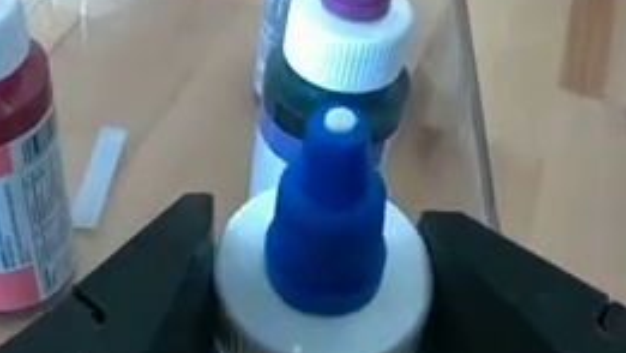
how far away is pixel (507, 73) from the camera in this shot
(in centimetres) Answer: 33.3 centimeters
Which has the larger distance to the camera, pixel (22, 234) or pixel (255, 238)? Answer: pixel (22, 234)
How far off is pixel (492, 63) from whoever took this picture? (in centimetres) Answer: 33.7 centimeters
I'd like to know the distance between pixel (29, 121) and pixel (610, 82). (in centimetres) Answer: 25.0 centimeters
